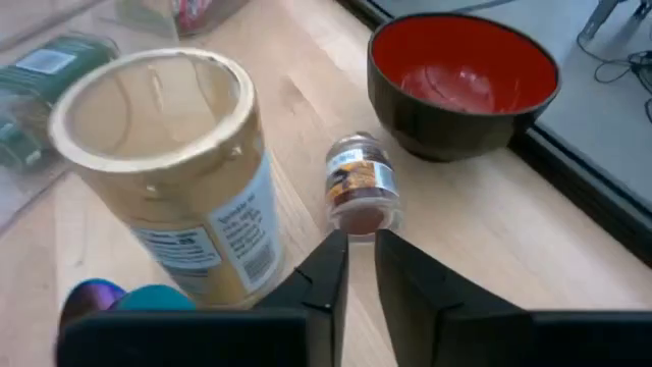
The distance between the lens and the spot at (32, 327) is 16.7 centimetres.
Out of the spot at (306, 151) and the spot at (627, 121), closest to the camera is the spot at (306, 151).
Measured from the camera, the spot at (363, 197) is 17.4 centimetres away.
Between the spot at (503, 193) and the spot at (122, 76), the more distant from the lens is the spot at (503, 193).
